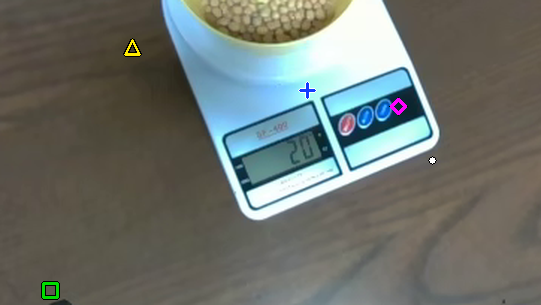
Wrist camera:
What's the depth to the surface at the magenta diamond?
Approx. 13.4 inches.
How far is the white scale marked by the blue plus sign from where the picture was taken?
Approx. 13.3 inches.
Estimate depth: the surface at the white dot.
Approx. 13.8 inches.
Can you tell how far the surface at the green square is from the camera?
Approx. 13.1 inches.
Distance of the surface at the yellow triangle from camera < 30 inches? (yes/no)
Yes.
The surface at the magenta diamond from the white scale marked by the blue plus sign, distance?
Approx. 2.6 inches.
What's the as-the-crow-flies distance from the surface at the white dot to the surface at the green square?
Approx. 11.0 inches.
